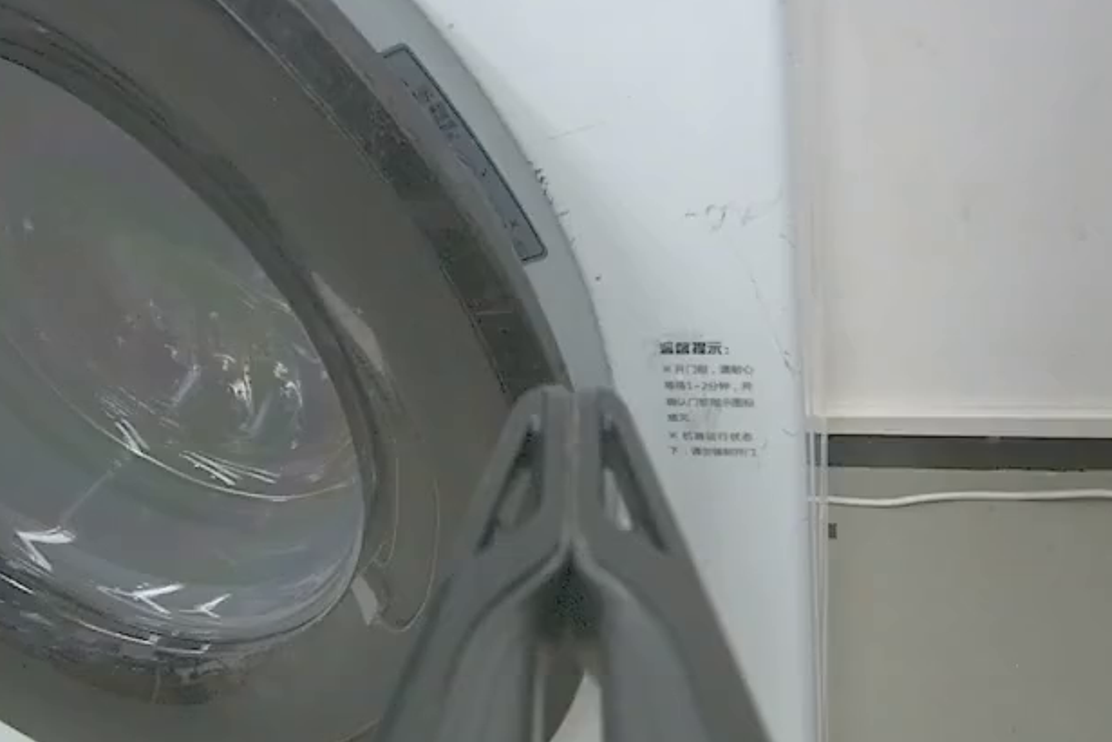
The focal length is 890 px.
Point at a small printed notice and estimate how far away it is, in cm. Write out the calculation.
Position in the image: (704, 373)
Opposite edges: (661, 399), (755, 395)
Size in pixels = sqrt((755 - 661)^2 + (399 - 395)^2) = 94 px
Actual size: about 3.0 cm
Distance = focal length * actual size / size in pixels = 890 * 3.0 / 94 = 28.4 cm
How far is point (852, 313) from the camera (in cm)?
84.8
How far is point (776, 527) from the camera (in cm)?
30.8
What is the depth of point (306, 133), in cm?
22.5
